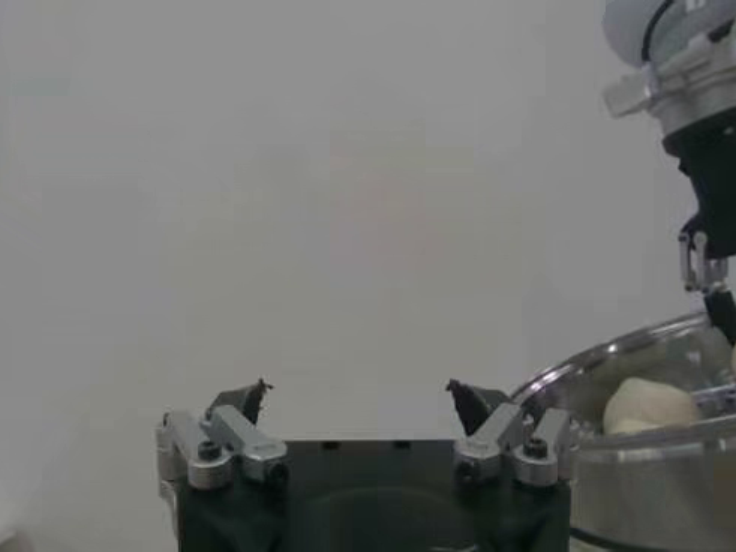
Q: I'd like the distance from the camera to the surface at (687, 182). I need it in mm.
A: 658 mm
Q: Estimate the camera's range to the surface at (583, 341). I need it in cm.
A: 64.8 cm
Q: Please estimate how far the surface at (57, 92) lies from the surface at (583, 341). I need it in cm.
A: 77.6 cm
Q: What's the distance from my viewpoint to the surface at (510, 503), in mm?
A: 141 mm
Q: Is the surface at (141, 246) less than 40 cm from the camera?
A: no
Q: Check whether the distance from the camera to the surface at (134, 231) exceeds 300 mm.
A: yes
